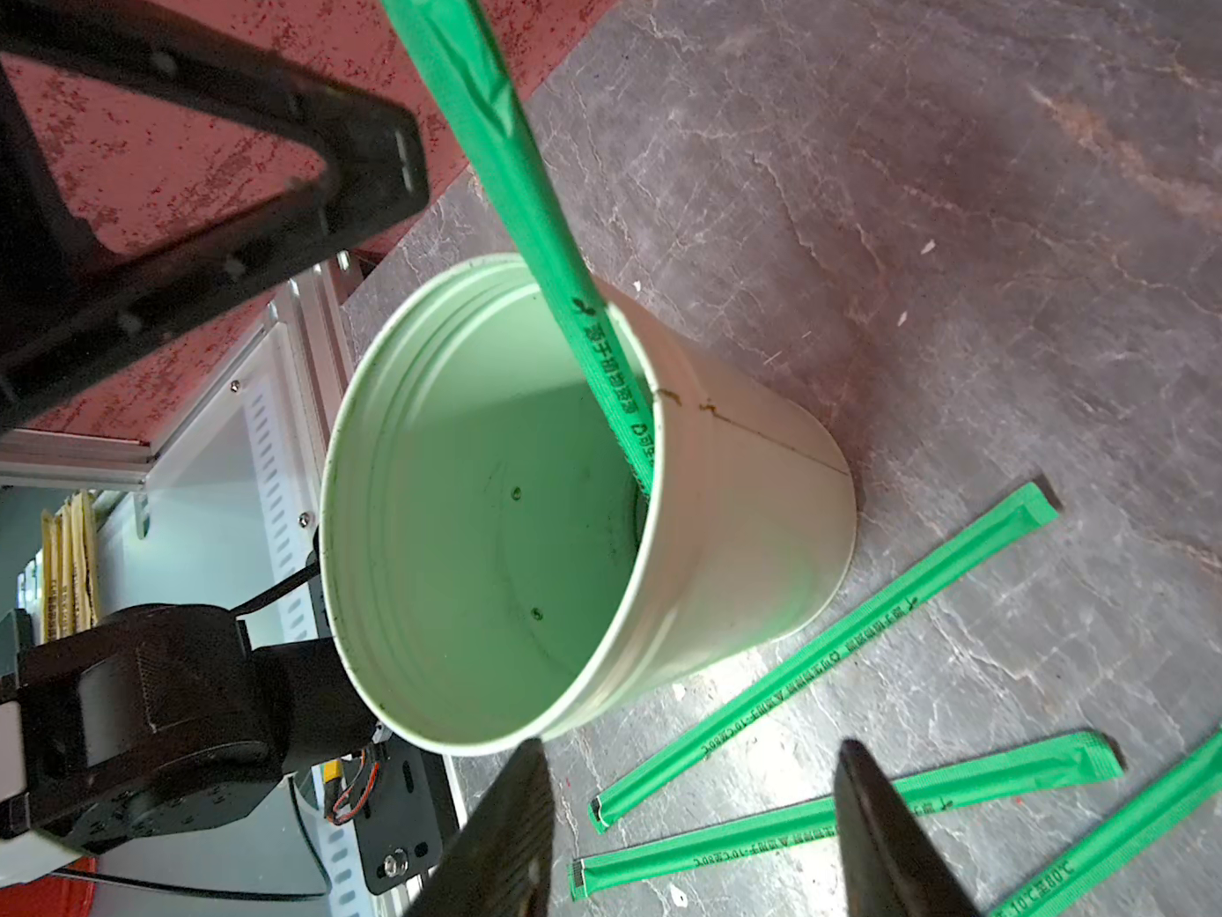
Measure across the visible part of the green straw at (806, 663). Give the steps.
Physical size ≈ 23.8 cm
Edges: (590, 814), (1045, 497)
Apparent size = √((1045 − 590)² + (814 − 497)²) = 555 px
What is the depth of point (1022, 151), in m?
0.232
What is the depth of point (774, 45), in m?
0.292
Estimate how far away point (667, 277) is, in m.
0.304
